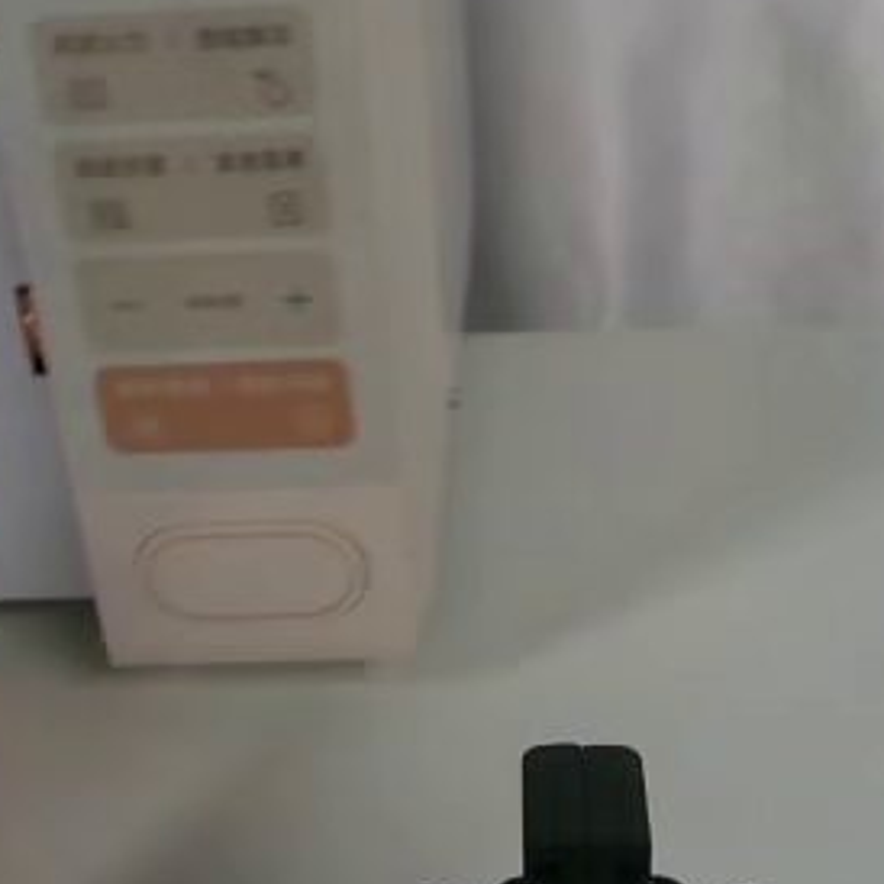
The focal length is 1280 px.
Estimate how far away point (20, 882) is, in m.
0.280
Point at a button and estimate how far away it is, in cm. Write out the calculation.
Pixel: (243, 572)
Opposite edges: (144, 575), (366, 567)
Apparent size = sqrt((366 - 144)^2 + (575 - 567)^2) = 222 px
Actual size ≈ 5.5 cm
Distance from the camera = focal length * actual size / apparent size = 1280 * 5.5 / 222 = 31.7 cm
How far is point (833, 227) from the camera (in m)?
0.600
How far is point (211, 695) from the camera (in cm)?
33.5
